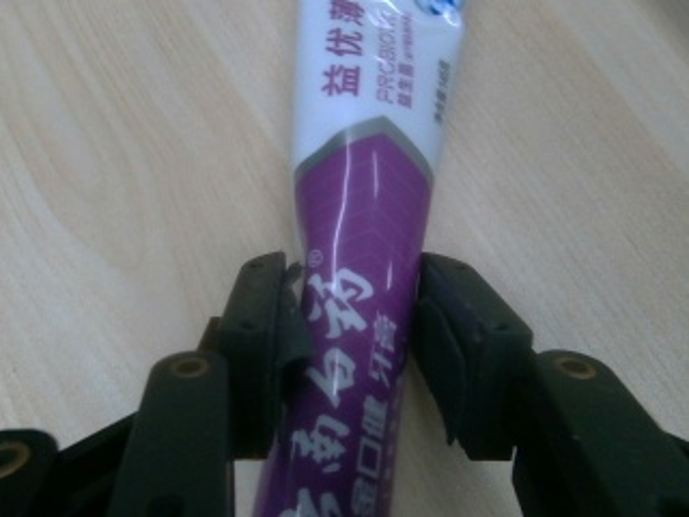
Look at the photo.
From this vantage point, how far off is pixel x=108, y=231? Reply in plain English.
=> Depth: 0.125 metres.
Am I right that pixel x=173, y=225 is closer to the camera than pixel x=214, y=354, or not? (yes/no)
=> no
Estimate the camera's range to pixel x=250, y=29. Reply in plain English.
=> Its depth is about 0.131 metres.
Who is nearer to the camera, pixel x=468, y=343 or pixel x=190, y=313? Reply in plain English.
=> Pixel x=468, y=343 is the nearer one.
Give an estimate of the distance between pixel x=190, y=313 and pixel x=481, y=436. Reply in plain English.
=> It's about 0.079 metres.
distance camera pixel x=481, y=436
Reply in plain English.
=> The camera is 0.074 metres from pixel x=481, y=436.
